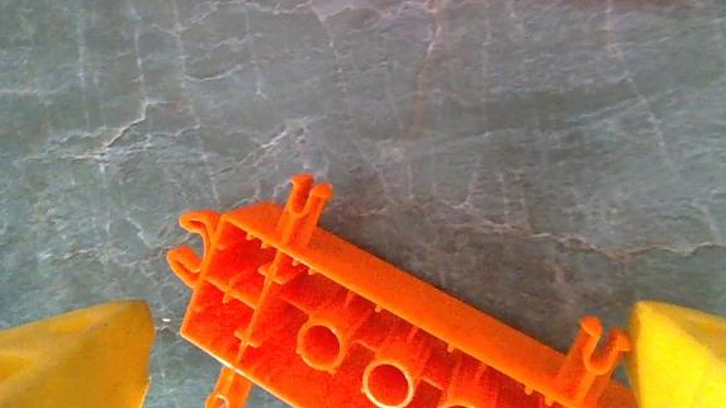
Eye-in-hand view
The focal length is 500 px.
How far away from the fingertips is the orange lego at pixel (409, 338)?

0.013 m in a straight line.

